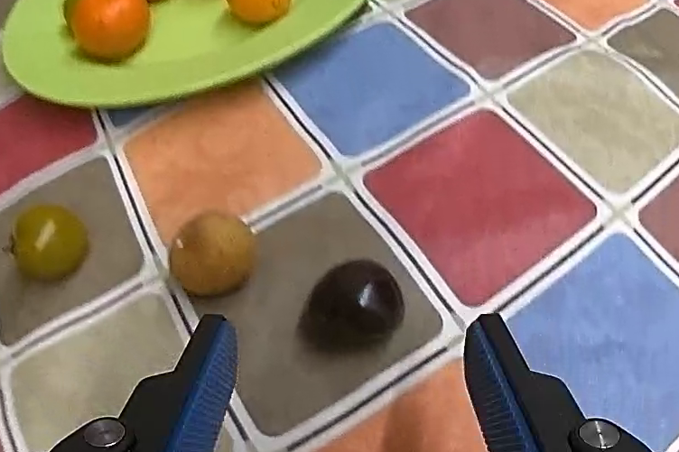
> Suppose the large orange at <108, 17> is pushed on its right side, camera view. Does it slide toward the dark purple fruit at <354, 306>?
no
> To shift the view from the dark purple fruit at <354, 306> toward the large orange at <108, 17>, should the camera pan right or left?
left
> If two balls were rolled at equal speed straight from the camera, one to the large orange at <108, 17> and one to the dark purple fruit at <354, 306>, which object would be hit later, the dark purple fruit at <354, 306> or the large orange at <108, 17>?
the large orange
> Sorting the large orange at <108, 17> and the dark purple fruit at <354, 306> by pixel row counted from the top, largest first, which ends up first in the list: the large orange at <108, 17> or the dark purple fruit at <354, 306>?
the dark purple fruit
